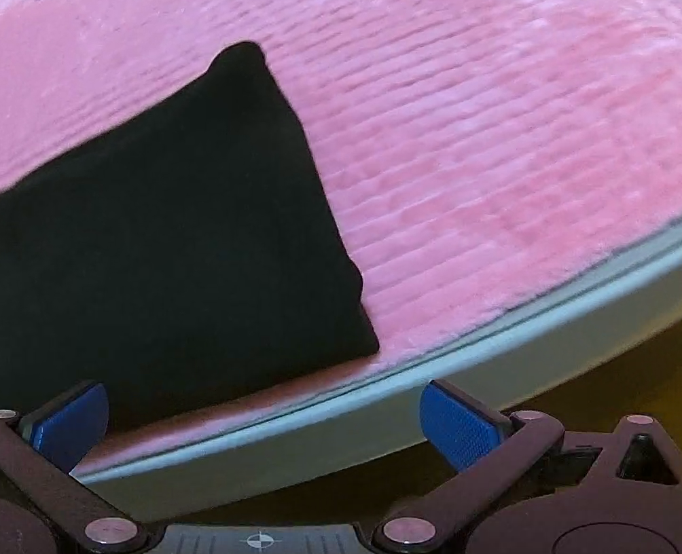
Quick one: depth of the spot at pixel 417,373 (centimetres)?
32.7 cm
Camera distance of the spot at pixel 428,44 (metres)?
0.415 m
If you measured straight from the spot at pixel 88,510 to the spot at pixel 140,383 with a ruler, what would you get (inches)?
10.6 in
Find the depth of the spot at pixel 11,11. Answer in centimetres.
56.5 cm
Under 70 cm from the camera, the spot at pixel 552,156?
Yes
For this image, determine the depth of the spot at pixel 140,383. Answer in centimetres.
30.6 cm
